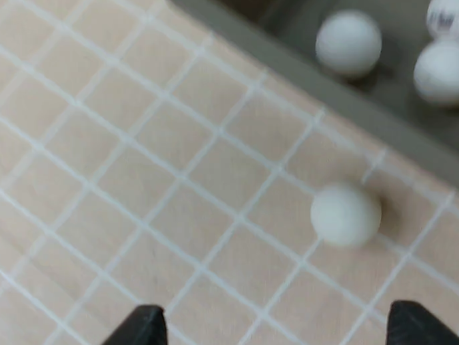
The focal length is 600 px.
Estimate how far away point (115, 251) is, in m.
0.38
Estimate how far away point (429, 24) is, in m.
0.36
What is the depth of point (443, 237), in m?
0.35
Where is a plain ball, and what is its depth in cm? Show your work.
Location: (345, 206)
Endpoints: (311, 214), (381, 214)
Size in the image = 381 − 311 = 70 px
Actual size ≈ 3.8 cm
Distance = focal length × actual size / size in the image = 600 × 3.8 / 70 = 32.6 cm
